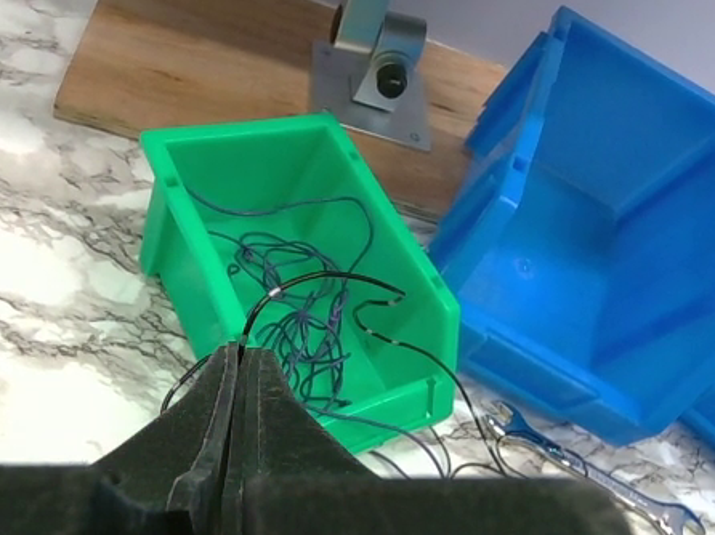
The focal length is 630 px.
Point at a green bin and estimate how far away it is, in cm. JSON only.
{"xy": [257, 165], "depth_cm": 36.3}
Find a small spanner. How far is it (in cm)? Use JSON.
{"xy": [670, 518], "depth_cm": 37.7}
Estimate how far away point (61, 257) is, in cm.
35.2
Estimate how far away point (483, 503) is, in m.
0.03
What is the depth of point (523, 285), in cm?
43.9
